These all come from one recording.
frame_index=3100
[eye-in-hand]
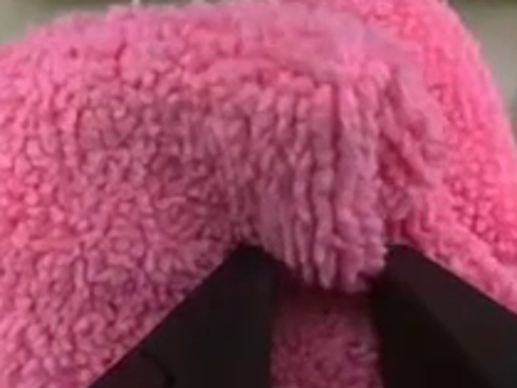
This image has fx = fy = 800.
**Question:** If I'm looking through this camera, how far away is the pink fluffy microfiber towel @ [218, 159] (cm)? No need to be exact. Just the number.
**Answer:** 10

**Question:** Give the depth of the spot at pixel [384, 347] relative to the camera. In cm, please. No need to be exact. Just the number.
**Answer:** 10

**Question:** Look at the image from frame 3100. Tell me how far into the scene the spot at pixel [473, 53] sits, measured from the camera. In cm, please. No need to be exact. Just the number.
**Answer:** 12

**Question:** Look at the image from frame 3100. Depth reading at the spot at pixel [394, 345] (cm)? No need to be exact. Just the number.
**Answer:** 10

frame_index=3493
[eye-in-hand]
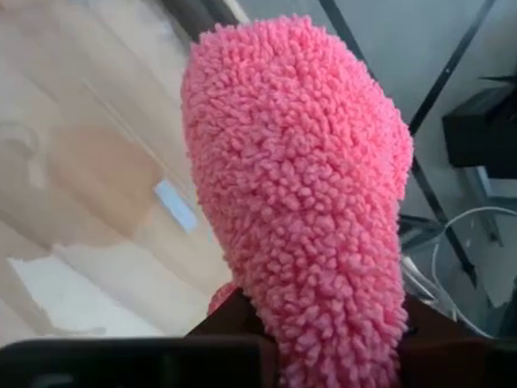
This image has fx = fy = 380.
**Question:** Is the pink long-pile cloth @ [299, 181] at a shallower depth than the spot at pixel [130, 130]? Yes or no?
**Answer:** Yes

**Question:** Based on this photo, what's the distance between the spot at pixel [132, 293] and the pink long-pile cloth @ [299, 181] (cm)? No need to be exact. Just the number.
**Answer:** 17

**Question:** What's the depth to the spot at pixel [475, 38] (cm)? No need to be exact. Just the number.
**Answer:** 194

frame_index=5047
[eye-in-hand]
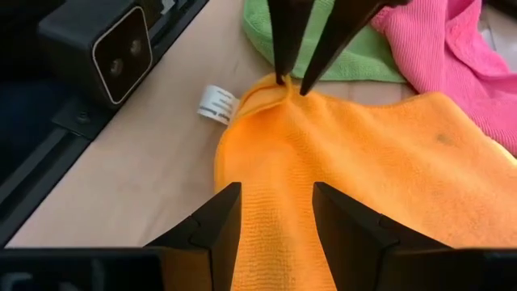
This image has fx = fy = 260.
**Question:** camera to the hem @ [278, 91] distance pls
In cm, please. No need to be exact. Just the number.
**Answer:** 17

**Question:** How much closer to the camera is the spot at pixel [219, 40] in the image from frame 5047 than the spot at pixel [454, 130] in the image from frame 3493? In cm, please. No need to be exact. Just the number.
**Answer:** 156

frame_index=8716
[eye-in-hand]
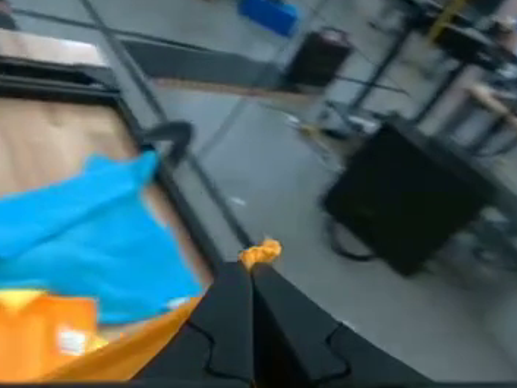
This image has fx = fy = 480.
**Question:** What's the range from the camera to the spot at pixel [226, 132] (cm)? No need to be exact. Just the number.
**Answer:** 272

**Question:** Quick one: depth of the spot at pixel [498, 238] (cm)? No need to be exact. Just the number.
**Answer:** 272

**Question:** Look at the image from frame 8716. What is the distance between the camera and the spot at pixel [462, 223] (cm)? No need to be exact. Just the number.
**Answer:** 220

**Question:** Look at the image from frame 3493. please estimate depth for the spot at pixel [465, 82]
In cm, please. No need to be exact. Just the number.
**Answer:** 190

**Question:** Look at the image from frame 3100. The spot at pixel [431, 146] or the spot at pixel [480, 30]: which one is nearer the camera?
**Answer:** spot at pixel [431, 146]

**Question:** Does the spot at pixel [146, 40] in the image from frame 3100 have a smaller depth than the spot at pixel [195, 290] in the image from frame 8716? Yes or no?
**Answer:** Yes

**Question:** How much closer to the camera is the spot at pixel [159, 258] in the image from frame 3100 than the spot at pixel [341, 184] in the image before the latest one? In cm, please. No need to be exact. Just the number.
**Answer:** 5

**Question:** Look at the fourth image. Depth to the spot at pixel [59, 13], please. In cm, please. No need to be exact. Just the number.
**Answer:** 278

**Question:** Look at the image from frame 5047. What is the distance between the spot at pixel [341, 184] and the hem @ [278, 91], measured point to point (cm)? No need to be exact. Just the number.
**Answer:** 7

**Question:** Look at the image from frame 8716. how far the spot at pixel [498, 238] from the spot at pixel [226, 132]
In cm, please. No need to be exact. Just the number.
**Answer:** 160

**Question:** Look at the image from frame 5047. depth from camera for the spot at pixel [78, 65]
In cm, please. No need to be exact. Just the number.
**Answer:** 12

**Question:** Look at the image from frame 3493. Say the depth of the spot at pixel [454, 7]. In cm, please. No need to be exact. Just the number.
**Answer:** 180

